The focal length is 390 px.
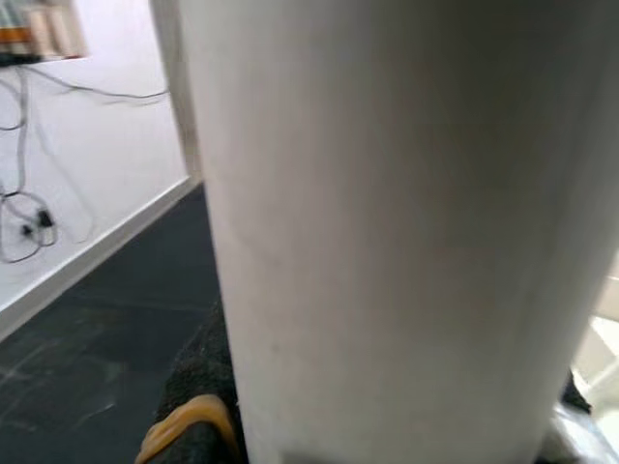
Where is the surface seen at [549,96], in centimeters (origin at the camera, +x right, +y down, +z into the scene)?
(2.3, -1.2, 3.8)

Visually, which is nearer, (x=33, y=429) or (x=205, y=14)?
(x=205, y=14)

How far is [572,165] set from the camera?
1.60 inches

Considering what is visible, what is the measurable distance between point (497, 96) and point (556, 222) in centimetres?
1.6

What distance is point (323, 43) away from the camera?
38mm

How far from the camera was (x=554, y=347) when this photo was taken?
5.3 centimetres

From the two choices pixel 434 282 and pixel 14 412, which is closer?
pixel 434 282

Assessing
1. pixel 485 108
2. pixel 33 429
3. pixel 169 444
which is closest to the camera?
pixel 485 108

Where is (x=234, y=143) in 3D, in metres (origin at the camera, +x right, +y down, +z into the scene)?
(-0.009, -0.010, 0.046)

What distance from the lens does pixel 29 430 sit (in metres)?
0.237

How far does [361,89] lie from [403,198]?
1.2 centimetres

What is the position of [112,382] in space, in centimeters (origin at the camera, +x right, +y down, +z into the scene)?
(-13.6, 10.7, 26.7)

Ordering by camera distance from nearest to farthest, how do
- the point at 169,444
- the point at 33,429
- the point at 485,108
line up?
the point at 485,108 < the point at 169,444 < the point at 33,429

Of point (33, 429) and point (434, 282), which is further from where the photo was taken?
point (33, 429)

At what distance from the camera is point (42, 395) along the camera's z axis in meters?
0.259

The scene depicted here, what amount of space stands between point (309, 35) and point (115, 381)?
29.4 centimetres

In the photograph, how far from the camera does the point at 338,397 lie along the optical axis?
0.180 feet

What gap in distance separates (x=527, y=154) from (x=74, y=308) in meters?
0.385

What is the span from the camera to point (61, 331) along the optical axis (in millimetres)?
315

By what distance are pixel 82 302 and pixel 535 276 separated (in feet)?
1.261

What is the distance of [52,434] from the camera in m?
0.234

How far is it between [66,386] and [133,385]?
0.152 ft

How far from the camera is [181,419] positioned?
0.198ft
